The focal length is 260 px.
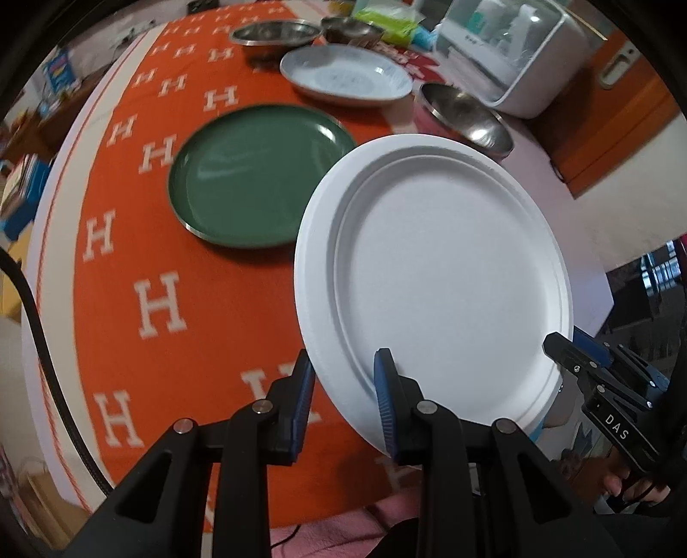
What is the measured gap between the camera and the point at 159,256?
181 mm

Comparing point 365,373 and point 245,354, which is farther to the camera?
point 245,354

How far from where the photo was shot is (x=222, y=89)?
9.75 inches

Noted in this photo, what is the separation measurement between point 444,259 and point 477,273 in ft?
0.099

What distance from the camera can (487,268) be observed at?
0.562ft

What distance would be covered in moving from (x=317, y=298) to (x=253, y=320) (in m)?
0.084

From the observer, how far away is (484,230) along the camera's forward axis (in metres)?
0.177

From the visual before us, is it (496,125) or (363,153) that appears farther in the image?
(496,125)

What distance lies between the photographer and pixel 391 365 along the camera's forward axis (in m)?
0.108

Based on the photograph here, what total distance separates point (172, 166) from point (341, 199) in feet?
0.571

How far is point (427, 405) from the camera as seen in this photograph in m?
0.079

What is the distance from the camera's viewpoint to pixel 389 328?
141 mm

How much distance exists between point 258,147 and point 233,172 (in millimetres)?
37

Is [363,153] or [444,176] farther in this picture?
[444,176]

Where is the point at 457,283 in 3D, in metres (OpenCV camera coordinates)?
(0.075, -0.005, 0.161)

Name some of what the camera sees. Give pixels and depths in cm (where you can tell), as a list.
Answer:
- white covered box (506, 55)
- green plate (257, 180): 21.0 cm
- white paper plate (433, 279): 15.7 cm
- pale blue plate (348, 74): 28.5 cm

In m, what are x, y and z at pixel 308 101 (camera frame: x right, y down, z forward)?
(-0.041, -0.232, 0.260)

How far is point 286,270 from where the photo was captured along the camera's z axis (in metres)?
0.198
